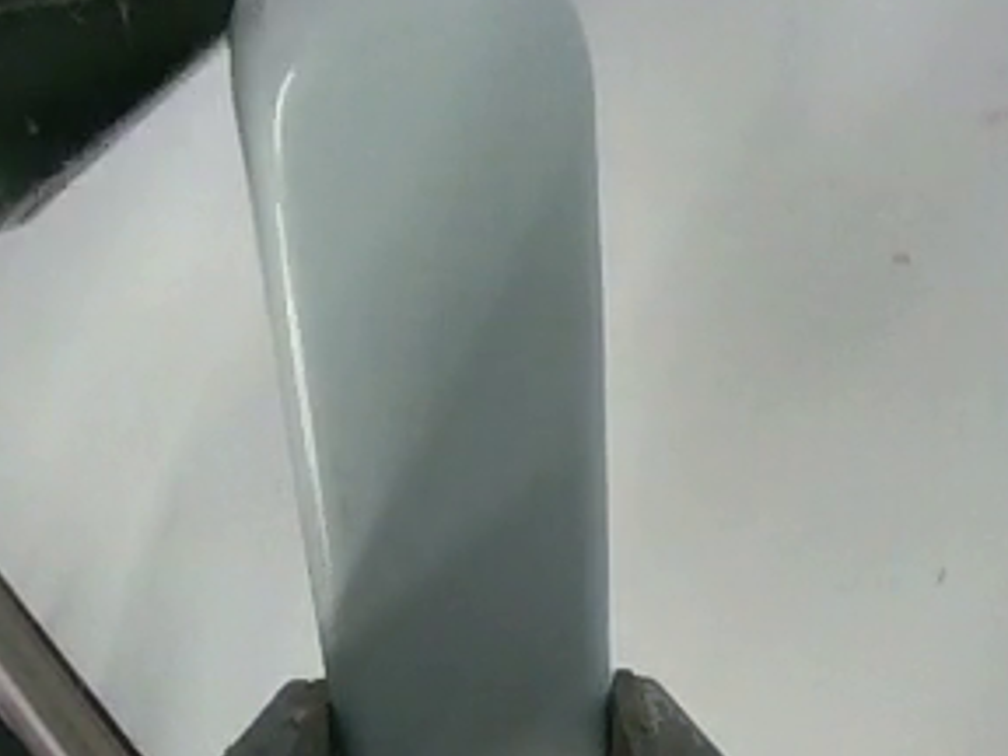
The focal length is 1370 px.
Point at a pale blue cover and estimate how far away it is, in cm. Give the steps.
Location: (421, 397)
Opposite edges: (295, 463), (603, 415)
Apparent size = √((603 − 295)² + (463 − 415)²) = 312 px
True size ≈ 2.8 cm
Distance = focal length × true size / apparent size = 1370 × 2.8 / 312 = 12.3 cm
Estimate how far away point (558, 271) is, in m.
0.12
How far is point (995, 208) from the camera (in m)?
0.23
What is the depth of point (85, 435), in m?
0.39
